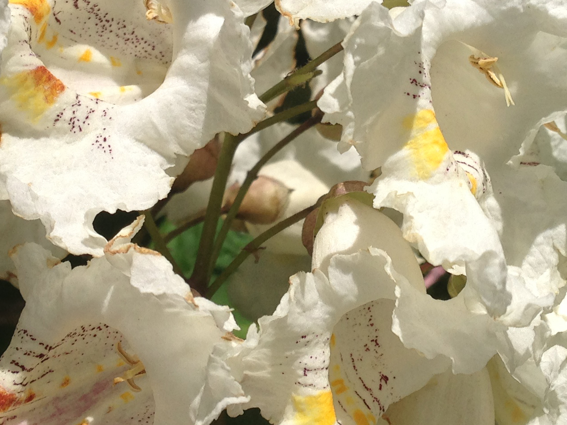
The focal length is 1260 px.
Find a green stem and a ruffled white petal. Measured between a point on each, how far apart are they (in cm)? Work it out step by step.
Green stem: pixel (213, 213), depth ≈ 18.8 cm
Ruffled white petal: pixel (78, 33), depth ≈ 17.7 cm
Gap across the image ≈ 3.2 cm
Depth gap = 18.8 − 17.7 = 1.1 cm
Straight-line distance = √(gap across the image² + depth gap²) = √(3.2² + 1.1²) = 3.4 cm
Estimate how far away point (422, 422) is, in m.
0.176
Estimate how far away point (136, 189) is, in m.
0.156
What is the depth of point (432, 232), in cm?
15.2
